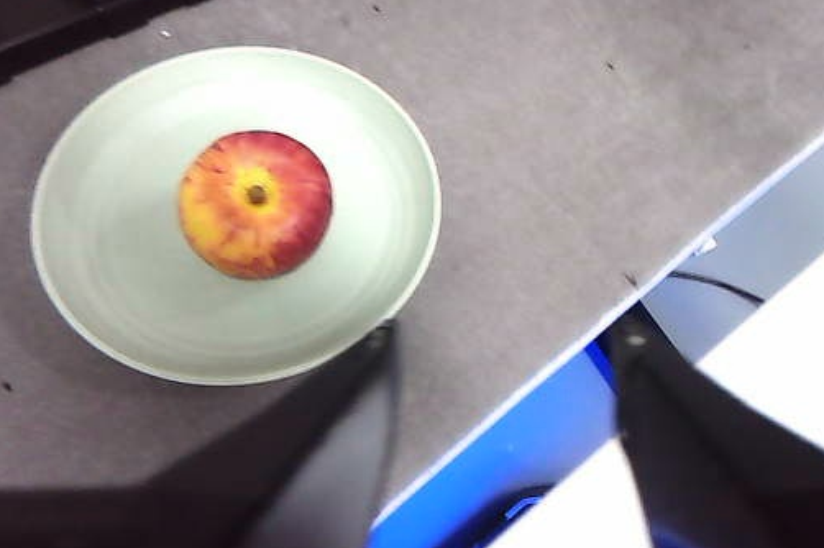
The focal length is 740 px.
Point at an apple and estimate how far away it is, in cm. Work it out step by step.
Pixel: (255, 200)
Edge pixels: (256, 132), (256, 278)
Size in the image = 278 - 132 = 146 px
Real size ≈ 6.9 cm
Depth = focal length * real size / size in the image = 740 * 6.9 / 146 = 35.0 cm
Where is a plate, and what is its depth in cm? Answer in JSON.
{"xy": [120, 269], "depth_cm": 37.7}
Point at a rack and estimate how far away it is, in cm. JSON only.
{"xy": [43, 2], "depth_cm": 44.1}
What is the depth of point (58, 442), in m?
0.338
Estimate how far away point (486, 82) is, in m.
0.491
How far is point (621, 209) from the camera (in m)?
0.462
